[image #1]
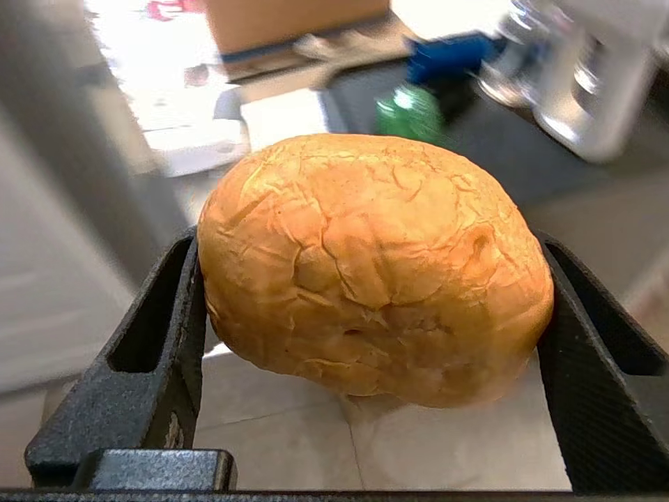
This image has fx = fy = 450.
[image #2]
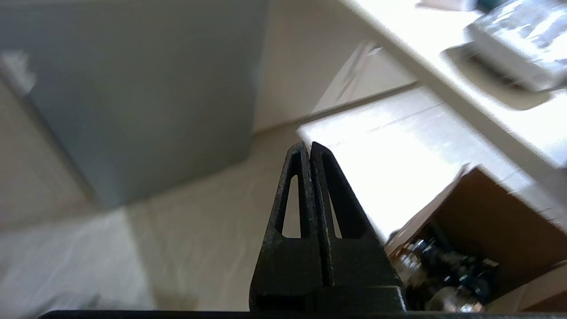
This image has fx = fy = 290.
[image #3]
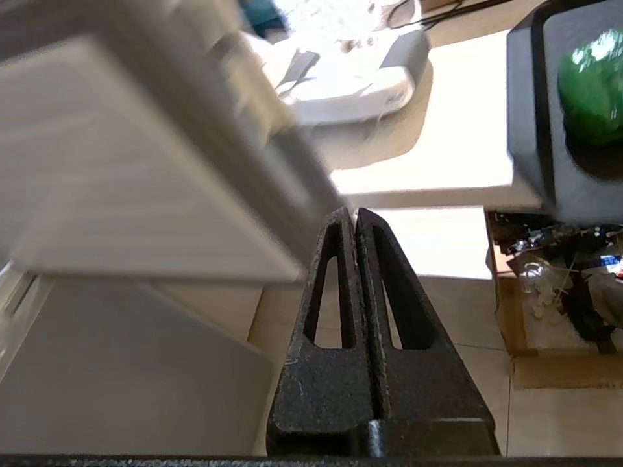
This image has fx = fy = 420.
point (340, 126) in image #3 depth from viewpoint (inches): 21.7
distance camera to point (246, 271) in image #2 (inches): 39.3
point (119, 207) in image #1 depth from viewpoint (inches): 11.4
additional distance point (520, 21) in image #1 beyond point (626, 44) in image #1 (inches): 4.0
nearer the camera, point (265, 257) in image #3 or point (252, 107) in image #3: point (252, 107) in image #3
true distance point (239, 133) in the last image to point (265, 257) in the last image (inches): 6.3
